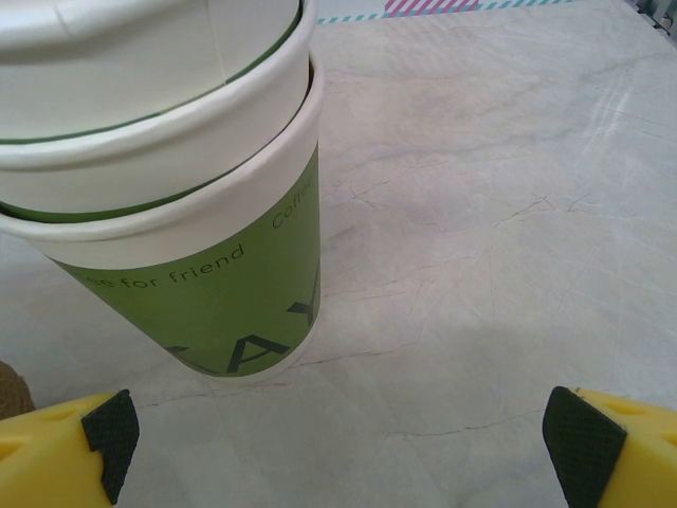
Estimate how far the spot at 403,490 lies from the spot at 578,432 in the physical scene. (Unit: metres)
~0.078 m.
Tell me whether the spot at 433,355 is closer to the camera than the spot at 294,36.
No.
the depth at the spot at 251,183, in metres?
~0.084 m.
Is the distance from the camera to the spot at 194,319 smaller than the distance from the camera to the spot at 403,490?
Yes.
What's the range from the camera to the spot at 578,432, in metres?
~0.081 m.
